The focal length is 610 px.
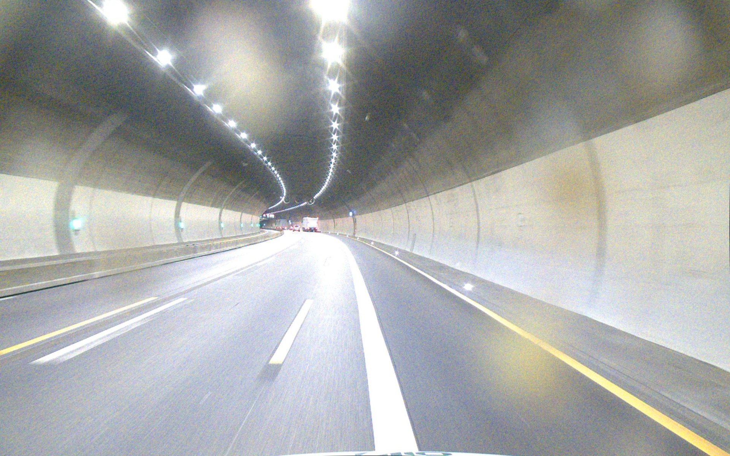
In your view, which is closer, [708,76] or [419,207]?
[708,76]

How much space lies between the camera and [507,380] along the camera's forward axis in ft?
20.9

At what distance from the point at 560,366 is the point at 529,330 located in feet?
7.62

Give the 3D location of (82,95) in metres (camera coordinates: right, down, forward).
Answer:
(-10.74, -4.58, 22.84)

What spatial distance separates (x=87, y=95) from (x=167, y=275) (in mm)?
8476

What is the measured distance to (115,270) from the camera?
18.4 meters

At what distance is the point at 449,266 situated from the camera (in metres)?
25.1

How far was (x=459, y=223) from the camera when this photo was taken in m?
24.5

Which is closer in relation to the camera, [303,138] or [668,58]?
[668,58]

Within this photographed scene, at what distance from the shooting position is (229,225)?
73295 millimetres

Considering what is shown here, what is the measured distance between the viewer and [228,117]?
119 ft

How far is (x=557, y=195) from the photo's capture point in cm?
1295

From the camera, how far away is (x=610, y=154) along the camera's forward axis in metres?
10.2

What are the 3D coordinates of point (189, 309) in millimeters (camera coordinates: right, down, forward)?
(-3364, 1506, 11392)

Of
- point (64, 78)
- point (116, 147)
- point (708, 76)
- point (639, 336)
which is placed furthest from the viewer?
point (116, 147)

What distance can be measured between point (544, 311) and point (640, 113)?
165 inches

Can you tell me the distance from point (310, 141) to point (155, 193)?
1366 centimetres

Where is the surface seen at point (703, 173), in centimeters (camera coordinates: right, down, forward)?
(415, -60, 764)

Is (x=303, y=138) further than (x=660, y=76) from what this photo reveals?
Yes

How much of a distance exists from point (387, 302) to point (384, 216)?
44587 millimetres

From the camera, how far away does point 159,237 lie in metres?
41.2

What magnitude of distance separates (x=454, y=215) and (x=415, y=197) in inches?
400

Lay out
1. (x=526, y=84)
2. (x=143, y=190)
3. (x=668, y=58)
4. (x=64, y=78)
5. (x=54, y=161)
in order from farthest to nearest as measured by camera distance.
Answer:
(x=143, y=190), (x=54, y=161), (x=64, y=78), (x=526, y=84), (x=668, y=58)
